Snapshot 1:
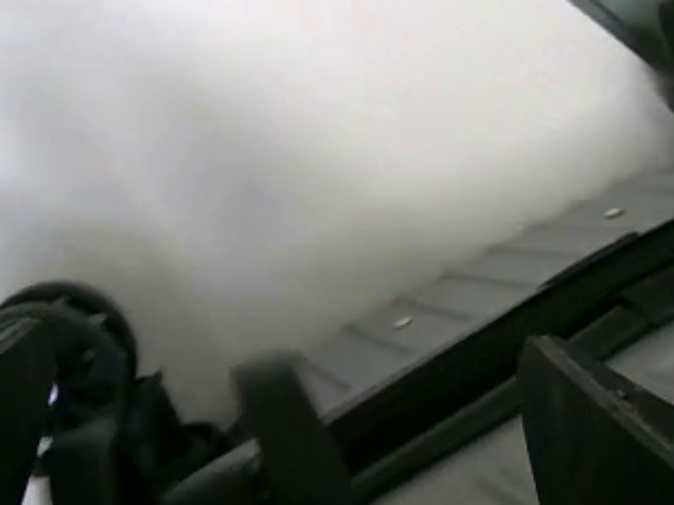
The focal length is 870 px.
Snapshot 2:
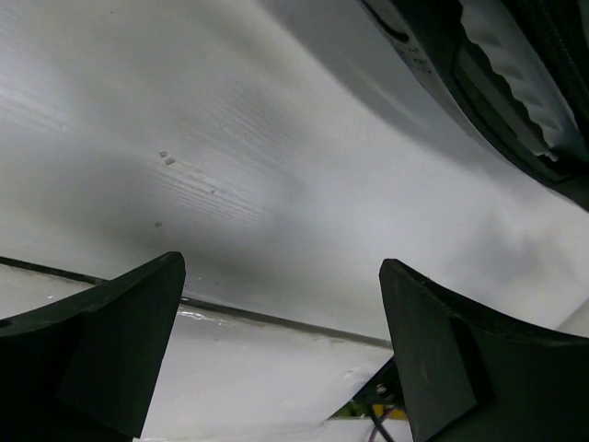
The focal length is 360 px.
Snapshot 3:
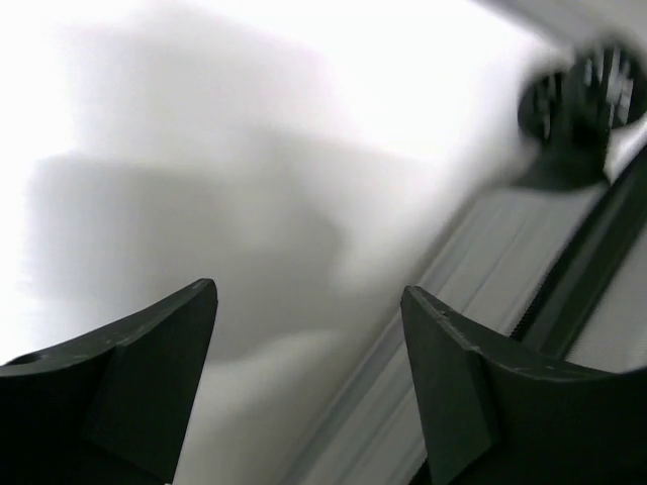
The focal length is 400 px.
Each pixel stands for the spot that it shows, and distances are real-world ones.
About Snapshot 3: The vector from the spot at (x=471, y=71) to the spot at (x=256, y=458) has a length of 24.8 cm.
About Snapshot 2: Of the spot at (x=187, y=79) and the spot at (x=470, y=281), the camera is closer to the spot at (x=187, y=79).
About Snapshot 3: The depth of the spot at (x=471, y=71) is 22.6 cm.
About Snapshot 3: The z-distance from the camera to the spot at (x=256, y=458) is 21.5 cm.
